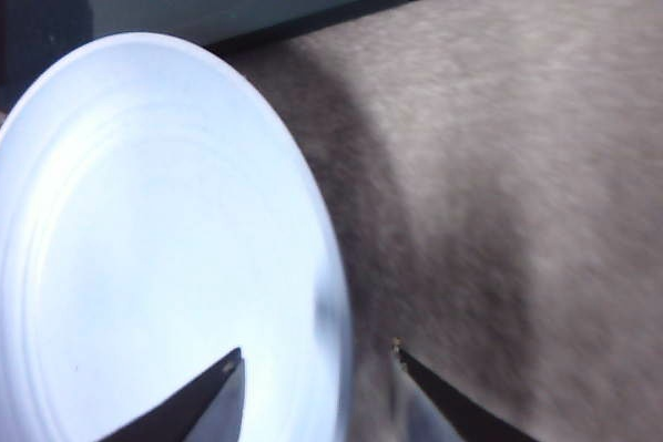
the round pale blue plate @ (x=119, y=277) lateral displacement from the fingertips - 7.9 cm to the left
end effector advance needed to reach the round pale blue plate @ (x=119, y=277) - 8.0 cm
